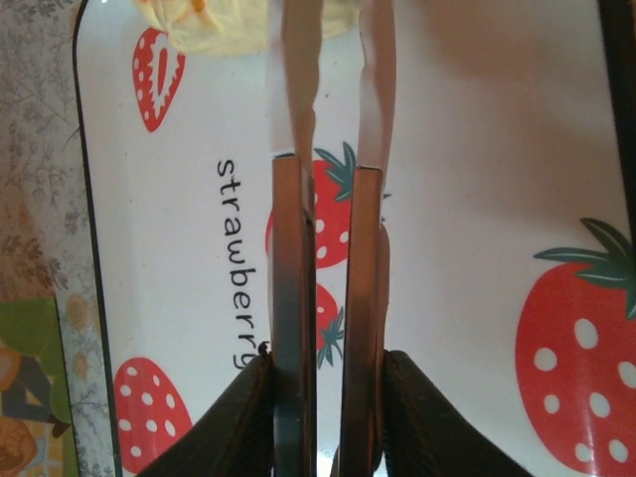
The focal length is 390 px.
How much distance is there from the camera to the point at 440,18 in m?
0.140

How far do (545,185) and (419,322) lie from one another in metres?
0.065

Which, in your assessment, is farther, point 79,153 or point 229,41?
point 79,153

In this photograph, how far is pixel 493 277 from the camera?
0.135 meters

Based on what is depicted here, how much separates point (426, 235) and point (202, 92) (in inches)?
5.47

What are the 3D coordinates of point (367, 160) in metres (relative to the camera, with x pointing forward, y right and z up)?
(0.094, 0.012, 0.020)

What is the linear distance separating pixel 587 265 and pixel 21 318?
337 millimetres

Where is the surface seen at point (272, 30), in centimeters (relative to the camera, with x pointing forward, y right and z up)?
(9.4, -1.1, 5.2)

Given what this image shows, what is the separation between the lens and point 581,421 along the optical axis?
123 mm

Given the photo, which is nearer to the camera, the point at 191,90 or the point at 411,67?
the point at 411,67

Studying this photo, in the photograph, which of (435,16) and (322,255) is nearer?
(435,16)

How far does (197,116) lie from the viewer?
205mm

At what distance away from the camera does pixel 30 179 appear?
0.307 m

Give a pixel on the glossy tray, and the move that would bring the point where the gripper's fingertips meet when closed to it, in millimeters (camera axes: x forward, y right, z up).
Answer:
[478,149], offset (40, 54, 65)

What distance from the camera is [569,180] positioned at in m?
0.122

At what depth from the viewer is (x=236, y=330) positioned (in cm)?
19.8

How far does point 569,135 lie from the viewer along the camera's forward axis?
4.78 inches

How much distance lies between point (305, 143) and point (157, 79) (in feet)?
0.558
